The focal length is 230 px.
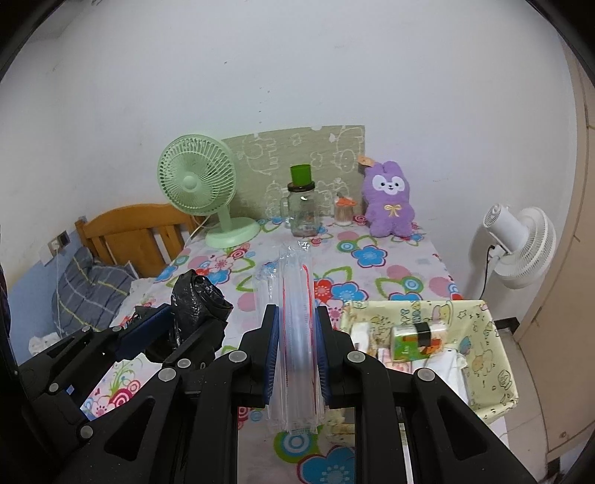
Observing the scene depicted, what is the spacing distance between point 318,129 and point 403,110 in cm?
26.1

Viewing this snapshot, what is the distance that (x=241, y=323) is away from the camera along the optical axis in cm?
38.3

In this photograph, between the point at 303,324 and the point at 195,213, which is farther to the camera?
the point at 195,213

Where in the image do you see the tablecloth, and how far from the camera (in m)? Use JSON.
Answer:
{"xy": [376, 276], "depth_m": 0.448}

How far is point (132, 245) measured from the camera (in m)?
0.888

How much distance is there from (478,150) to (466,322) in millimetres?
627

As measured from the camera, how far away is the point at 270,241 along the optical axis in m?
0.626

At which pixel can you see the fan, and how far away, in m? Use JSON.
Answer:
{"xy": [197, 186], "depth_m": 0.486}

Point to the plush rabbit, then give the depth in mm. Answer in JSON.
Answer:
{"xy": [391, 209], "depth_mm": 546}

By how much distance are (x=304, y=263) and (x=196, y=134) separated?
469mm

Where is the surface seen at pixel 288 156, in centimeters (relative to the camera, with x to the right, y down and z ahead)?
(-2.1, -29.7, 64.6)

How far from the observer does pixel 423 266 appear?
453 mm

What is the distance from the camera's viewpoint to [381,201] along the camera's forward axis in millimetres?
555

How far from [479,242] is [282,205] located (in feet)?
2.520

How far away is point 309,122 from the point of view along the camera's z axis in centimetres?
58.1

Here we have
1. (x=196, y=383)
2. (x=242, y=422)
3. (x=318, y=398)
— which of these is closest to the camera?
(x=196, y=383)

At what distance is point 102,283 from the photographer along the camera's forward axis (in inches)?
30.54

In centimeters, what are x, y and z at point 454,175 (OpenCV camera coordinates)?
(51.2, -25.7, 57.9)

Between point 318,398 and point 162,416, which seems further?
point 318,398

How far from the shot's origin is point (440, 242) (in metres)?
0.712

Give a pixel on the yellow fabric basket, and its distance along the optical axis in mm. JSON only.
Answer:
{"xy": [480, 335], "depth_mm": 206}
